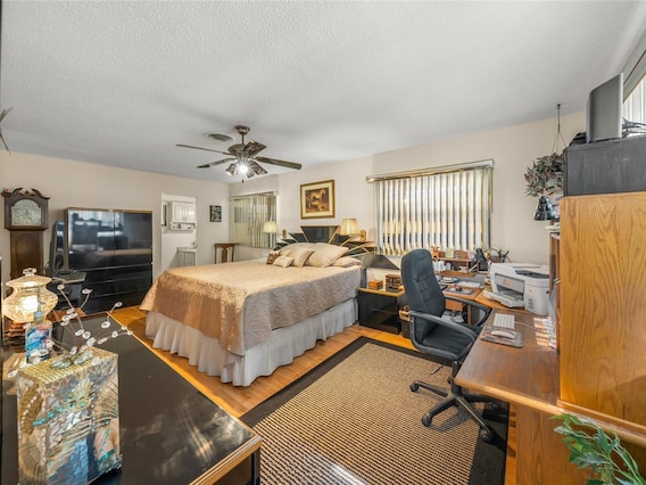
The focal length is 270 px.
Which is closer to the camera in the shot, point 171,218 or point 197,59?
point 197,59

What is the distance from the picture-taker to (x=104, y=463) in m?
0.64

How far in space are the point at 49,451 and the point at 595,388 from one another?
1.43 metres

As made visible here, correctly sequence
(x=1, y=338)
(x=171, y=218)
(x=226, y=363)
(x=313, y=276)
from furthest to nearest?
(x=171, y=218), (x=313, y=276), (x=226, y=363), (x=1, y=338)

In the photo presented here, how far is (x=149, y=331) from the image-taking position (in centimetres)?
335

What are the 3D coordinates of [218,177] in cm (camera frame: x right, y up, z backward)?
(-209, 134, -567)

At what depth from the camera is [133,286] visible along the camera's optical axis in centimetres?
481

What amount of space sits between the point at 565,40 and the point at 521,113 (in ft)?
3.56

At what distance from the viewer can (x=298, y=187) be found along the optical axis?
196 inches

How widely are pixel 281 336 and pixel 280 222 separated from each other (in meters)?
2.97

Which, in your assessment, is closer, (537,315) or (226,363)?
(537,315)

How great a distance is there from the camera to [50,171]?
14.0 ft

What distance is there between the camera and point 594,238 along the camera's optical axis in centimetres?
82

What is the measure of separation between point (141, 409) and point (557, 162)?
3.48 meters

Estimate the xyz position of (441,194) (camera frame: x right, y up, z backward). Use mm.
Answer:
(1495, 605, -3310)

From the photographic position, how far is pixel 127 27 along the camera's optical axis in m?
1.56

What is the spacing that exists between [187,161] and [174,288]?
231 centimetres

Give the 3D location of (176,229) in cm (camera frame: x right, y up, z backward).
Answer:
(-291, 27, -565)

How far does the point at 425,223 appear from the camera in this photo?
136 inches

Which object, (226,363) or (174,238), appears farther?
(174,238)

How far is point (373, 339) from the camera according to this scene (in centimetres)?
321

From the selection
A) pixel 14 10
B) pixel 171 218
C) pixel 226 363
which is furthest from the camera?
pixel 171 218

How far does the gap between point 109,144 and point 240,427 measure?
13.5 feet
